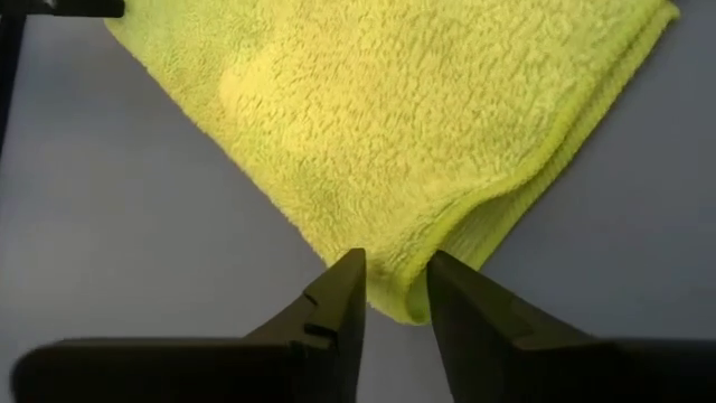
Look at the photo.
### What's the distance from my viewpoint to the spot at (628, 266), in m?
0.091 m.

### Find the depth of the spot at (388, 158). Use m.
0.131 m.

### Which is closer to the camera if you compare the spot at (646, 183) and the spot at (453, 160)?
The spot at (646, 183).

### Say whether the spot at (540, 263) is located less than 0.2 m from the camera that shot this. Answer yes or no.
Yes.

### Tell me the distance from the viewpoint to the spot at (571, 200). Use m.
0.100 m.

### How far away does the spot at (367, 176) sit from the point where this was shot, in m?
0.135 m.

